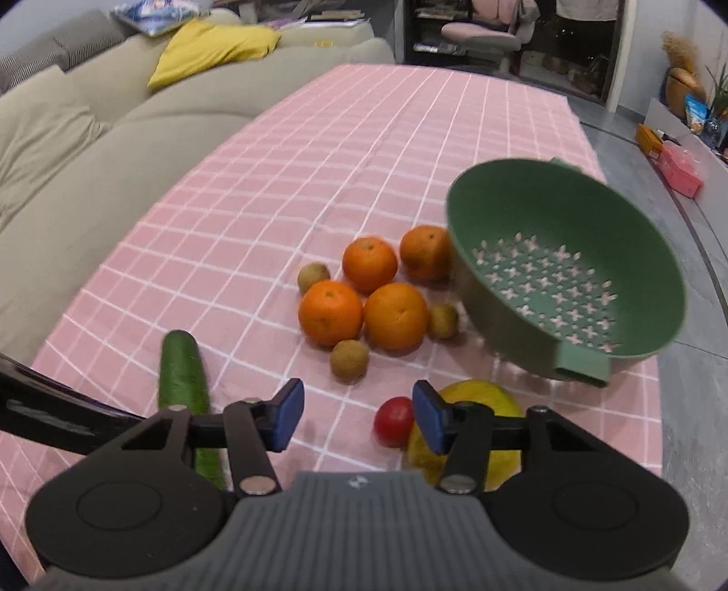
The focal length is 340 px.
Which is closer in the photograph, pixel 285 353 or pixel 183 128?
pixel 285 353

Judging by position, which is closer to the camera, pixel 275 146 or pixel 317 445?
pixel 317 445

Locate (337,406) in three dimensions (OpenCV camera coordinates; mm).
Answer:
(-14, 65, 217)

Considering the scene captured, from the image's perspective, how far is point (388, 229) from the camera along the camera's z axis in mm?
318

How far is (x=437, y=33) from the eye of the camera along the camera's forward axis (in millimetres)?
1903

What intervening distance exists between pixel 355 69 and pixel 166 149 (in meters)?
0.522

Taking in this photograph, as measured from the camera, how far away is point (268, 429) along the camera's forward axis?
3.47 inches

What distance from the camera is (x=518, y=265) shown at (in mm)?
283

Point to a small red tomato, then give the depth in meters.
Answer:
(394, 421), 0.189 meters

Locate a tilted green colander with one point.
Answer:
(564, 255)

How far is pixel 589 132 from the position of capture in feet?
4.688

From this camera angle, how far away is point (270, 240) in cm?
31.7

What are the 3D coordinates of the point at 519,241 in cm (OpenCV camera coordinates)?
(15.1, -6.2, 29.3)

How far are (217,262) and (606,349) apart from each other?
1.166 ft

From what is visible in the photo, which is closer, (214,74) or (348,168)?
(348,168)

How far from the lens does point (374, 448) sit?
0.654ft

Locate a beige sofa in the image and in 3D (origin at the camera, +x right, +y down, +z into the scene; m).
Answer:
[91, 182], at (-0.501, -0.233, 0.458)

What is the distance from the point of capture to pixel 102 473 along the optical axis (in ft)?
0.160

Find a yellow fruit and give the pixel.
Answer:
(482, 396)

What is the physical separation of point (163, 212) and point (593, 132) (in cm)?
213.3

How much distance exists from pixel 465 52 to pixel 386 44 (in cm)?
113.8
